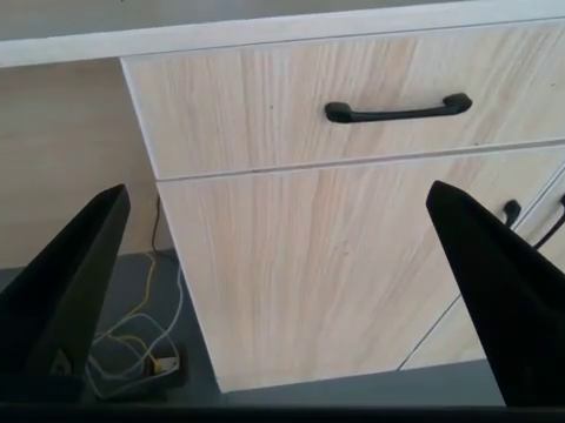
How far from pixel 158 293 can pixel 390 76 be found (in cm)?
99.7

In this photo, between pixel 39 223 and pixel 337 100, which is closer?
pixel 337 100

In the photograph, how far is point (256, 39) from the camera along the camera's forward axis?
29.4 cm

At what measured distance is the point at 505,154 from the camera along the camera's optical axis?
19.81 inches

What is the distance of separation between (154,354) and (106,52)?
96.4cm

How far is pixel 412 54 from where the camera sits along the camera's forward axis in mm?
342

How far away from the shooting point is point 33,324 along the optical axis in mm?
66

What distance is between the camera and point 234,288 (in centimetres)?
57.5

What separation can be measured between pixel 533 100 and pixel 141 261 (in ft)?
3.571

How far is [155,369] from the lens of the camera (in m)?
1.033

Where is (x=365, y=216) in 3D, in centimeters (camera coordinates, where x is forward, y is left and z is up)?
(52.9, -11.0, -0.7)

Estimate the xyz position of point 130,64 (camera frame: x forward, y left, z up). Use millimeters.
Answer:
(287, 116, 113)

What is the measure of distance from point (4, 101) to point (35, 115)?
63 mm

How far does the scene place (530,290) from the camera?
0.085 m

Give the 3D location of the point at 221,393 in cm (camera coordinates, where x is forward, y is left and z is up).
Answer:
(100.6, 16.0, -47.7)

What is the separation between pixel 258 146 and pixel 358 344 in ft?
2.076

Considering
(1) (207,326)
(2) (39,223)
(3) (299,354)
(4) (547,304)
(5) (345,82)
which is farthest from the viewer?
(2) (39,223)

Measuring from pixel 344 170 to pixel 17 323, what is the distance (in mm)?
411

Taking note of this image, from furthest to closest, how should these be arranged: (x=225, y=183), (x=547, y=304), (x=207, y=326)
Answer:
(x=207, y=326), (x=225, y=183), (x=547, y=304)

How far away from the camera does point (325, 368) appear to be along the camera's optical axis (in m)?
0.960

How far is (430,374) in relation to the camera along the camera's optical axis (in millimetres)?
1050

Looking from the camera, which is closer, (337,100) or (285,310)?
(337,100)

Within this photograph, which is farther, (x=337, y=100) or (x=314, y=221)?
(x=314, y=221)
